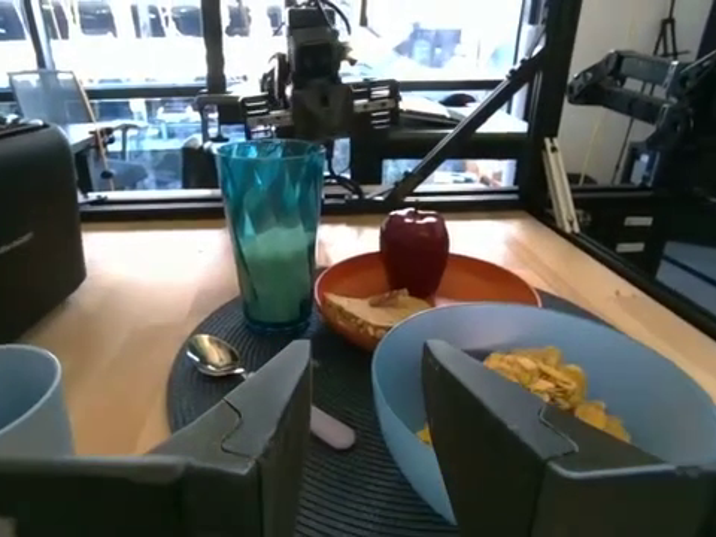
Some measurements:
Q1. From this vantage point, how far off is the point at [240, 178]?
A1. Looks like 37 cm.

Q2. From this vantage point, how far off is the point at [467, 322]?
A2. Looks like 35 cm.

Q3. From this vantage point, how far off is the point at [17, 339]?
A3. Looks like 39 cm.

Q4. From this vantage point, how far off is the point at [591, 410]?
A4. Looks like 29 cm.

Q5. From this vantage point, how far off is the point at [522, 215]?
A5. Looks like 76 cm.

